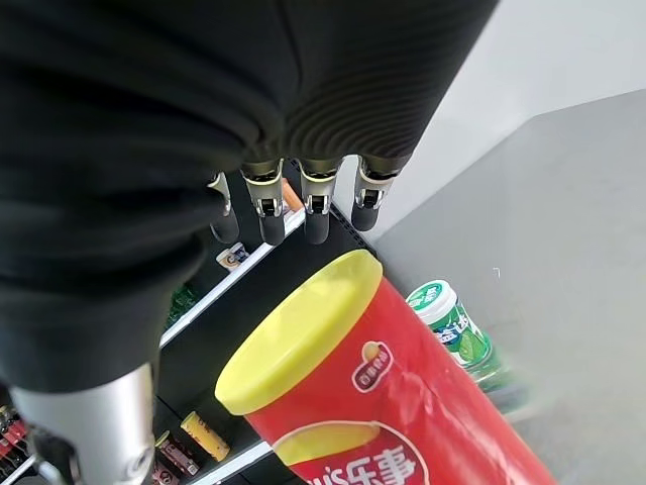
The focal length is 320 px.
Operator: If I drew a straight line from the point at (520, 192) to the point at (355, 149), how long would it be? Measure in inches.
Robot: 23.8
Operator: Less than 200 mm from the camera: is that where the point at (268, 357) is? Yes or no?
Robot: Yes
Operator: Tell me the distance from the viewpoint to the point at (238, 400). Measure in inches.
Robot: 5.1
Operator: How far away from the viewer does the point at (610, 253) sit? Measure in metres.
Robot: 0.330
